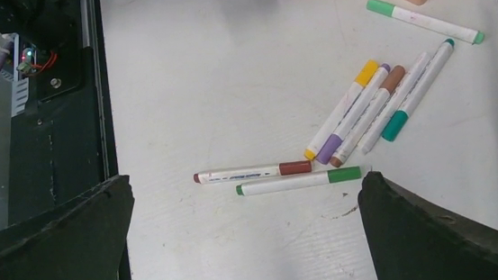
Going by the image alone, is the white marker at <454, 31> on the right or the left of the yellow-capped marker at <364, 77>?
right

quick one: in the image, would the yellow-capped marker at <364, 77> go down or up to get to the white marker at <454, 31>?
up

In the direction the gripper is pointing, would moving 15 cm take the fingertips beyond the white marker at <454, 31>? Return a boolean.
false

